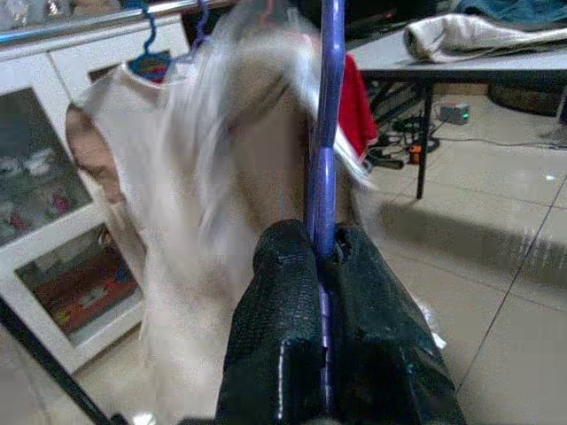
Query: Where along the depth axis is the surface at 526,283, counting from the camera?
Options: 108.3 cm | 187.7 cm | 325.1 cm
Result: 108.3 cm
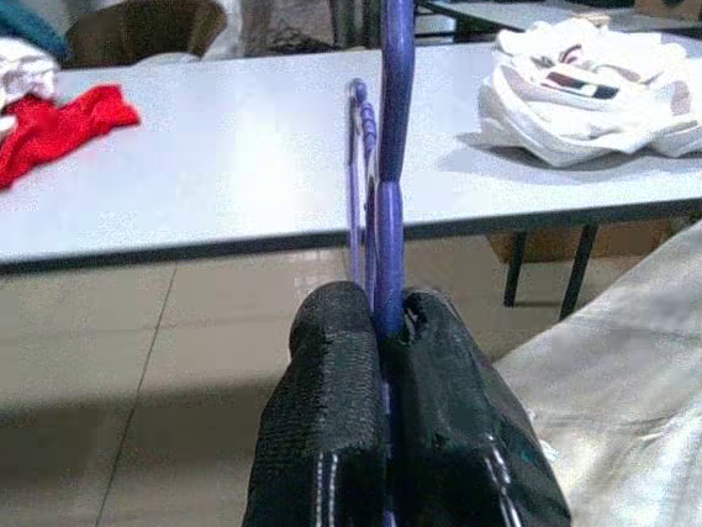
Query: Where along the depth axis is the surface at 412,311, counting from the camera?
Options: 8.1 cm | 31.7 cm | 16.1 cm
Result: 8.1 cm
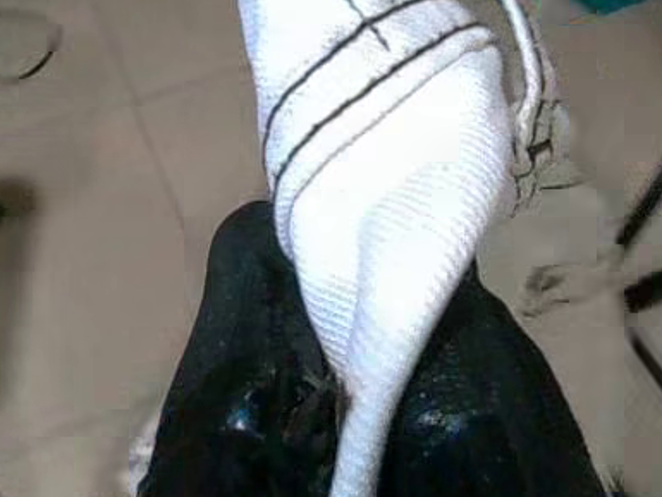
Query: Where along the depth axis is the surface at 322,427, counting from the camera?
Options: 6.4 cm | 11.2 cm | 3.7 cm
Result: 6.4 cm
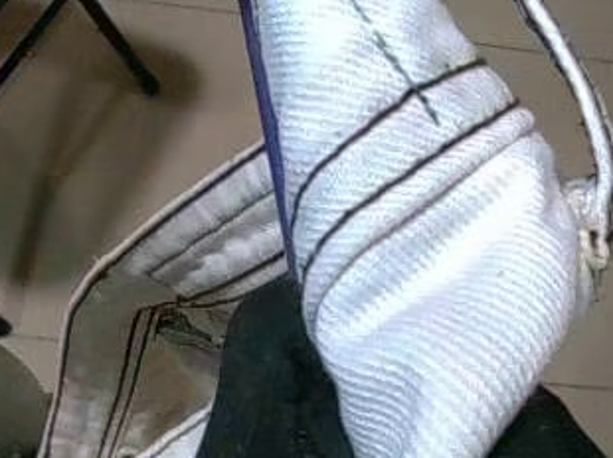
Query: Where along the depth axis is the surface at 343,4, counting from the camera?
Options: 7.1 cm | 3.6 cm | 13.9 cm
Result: 7.1 cm
